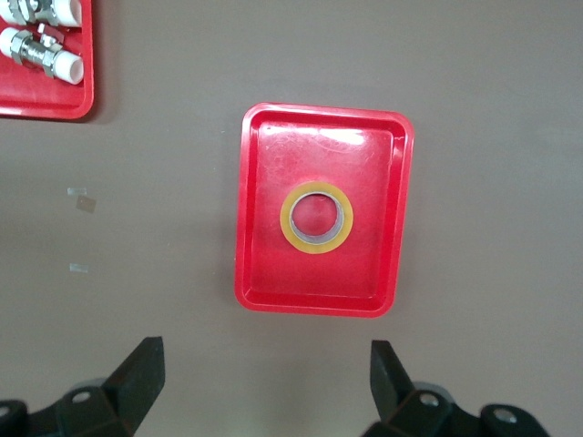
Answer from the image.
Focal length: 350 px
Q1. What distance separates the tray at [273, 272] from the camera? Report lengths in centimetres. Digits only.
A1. 59.8

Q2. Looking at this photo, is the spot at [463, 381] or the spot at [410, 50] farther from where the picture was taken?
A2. spot at [463, 381]

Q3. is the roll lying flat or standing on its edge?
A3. it's lying flat.

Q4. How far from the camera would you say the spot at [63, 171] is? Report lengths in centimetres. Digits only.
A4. 56.9

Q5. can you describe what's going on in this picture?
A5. a gripper with two black fingers is above a plain grey surface, with a roll of tape sitting in a tray in the middle. another tray at the top left, partly cut off, holds metal fittings with white ends. a few small scraps are stuck to the surface on the left.

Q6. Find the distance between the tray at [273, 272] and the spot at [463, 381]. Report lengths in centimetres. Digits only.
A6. 39.8

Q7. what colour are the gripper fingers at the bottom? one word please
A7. black

